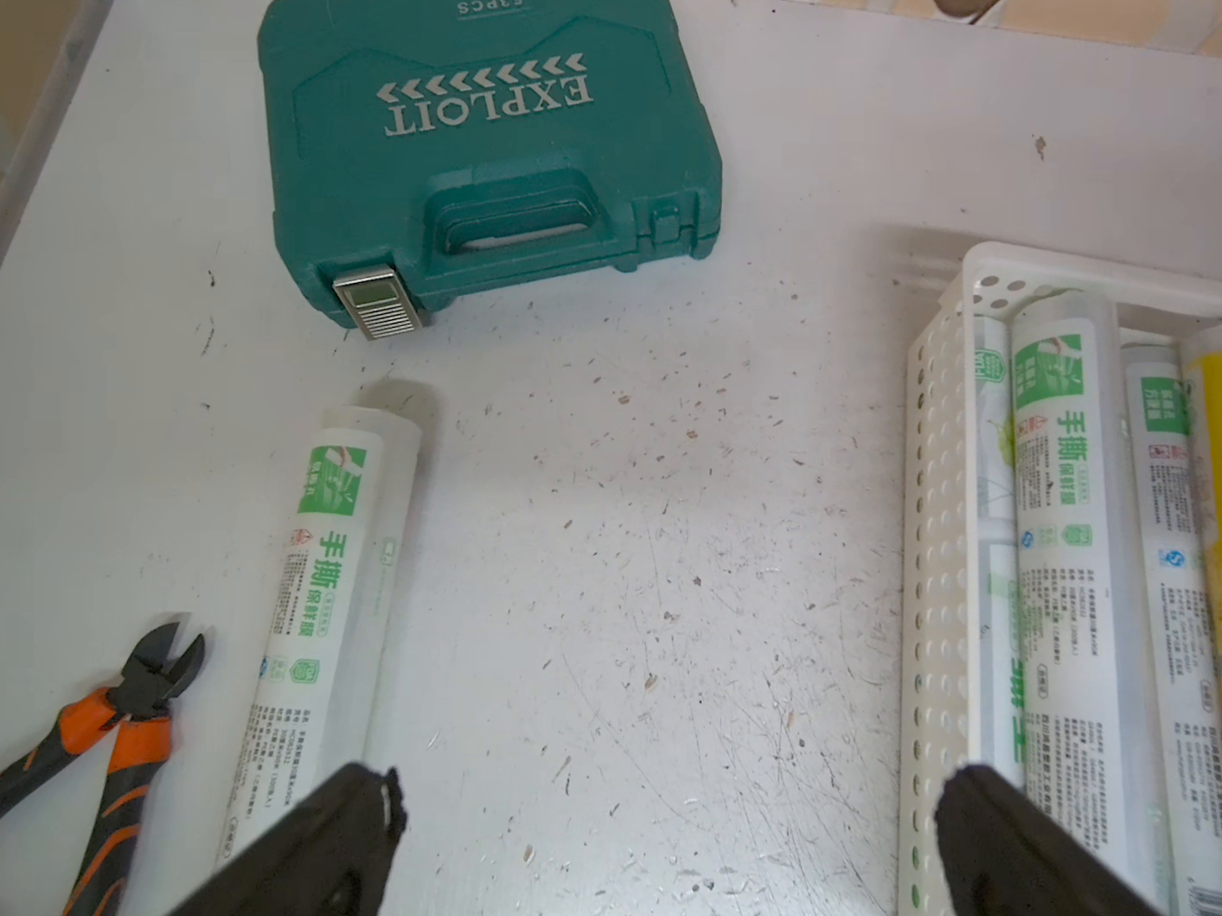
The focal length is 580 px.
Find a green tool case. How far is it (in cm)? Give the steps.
Location: (494, 145)
Edge pixels: (271, 171), (706, 118)
Size in pixels = √((706 − 271)² + (171 − 118)²) = 438 px
Real size ≈ 23.9 cm
Distance from the camera = focal length × real size / size in pixels = 580 × 23.9 / 438 = 31.6 cm
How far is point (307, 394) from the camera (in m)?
0.332
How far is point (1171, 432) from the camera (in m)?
0.316
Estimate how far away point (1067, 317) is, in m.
0.294
